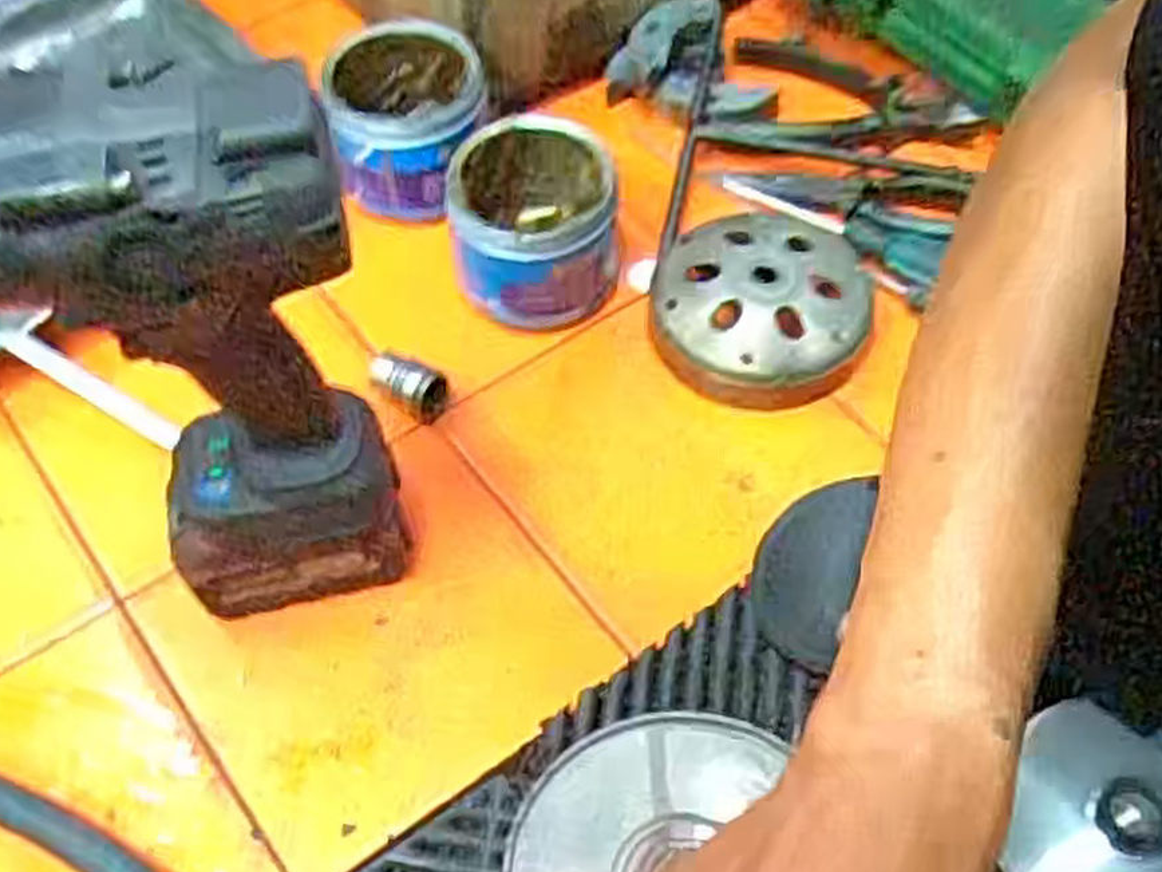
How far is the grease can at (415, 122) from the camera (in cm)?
67.7
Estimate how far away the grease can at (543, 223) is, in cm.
63.2
